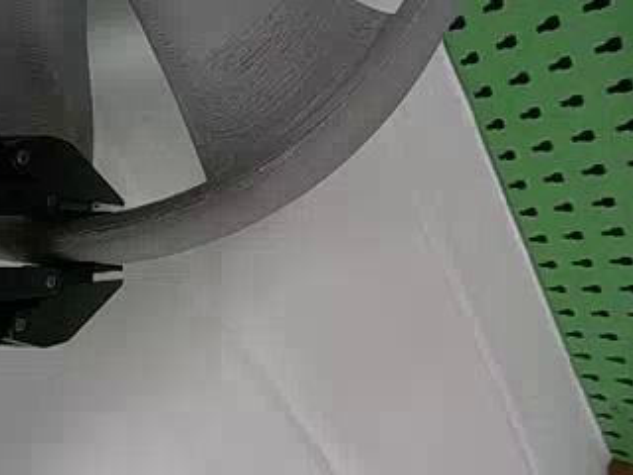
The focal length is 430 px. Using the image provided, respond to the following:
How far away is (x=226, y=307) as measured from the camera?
34.3cm

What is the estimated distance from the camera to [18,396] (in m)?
0.243

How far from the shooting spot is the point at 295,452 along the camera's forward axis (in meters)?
0.375

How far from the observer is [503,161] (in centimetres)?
65.5

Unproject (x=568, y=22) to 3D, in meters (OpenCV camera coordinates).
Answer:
(0.295, -0.252, 0.514)

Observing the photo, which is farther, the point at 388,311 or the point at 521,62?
the point at 521,62

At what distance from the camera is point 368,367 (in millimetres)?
448

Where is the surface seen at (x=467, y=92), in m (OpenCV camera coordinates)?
(0.218, -0.210, 0.628)

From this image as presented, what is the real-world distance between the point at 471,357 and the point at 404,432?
164 mm

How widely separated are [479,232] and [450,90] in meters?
0.207

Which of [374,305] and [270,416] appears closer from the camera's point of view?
[270,416]

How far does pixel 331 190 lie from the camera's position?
436 mm

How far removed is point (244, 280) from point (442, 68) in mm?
438

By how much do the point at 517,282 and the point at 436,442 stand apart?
0.304 meters

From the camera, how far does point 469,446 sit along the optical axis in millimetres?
572

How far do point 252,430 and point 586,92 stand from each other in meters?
0.550

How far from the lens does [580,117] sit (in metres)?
0.562

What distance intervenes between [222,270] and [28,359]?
0.477 ft

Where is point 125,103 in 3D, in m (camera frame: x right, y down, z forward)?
(-0.141, -0.098, 0.307)

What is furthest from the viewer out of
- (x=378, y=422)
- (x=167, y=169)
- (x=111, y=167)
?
(x=378, y=422)

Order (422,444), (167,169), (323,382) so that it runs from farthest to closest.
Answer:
(422,444)
(323,382)
(167,169)

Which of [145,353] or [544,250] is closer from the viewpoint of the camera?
[145,353]

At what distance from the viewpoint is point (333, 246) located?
431mm
